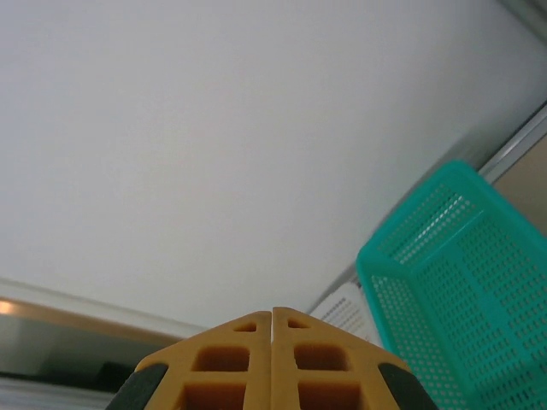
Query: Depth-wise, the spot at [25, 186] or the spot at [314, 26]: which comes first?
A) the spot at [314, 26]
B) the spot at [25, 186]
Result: A
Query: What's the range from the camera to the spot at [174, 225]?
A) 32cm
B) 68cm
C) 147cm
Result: B
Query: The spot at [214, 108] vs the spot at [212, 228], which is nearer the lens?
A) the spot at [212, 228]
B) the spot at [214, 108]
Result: B
